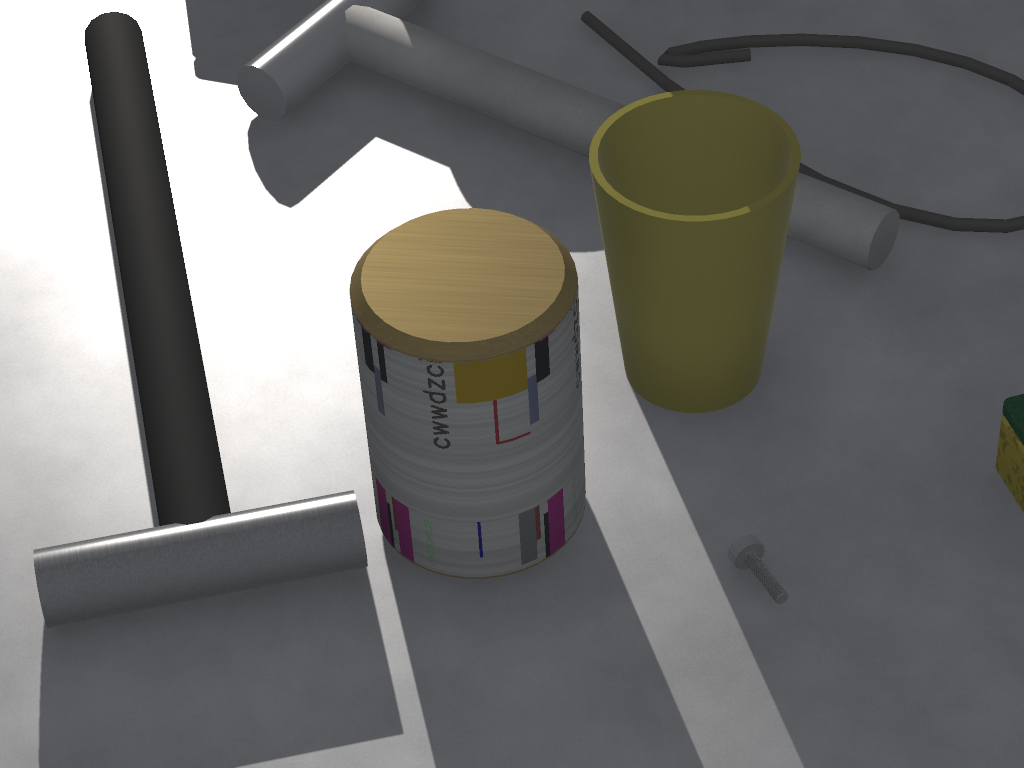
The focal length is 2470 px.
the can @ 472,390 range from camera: 30.7 in
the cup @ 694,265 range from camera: 33.1 in
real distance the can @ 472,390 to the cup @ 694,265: 4.1 in
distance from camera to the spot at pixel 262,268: 38.3 in
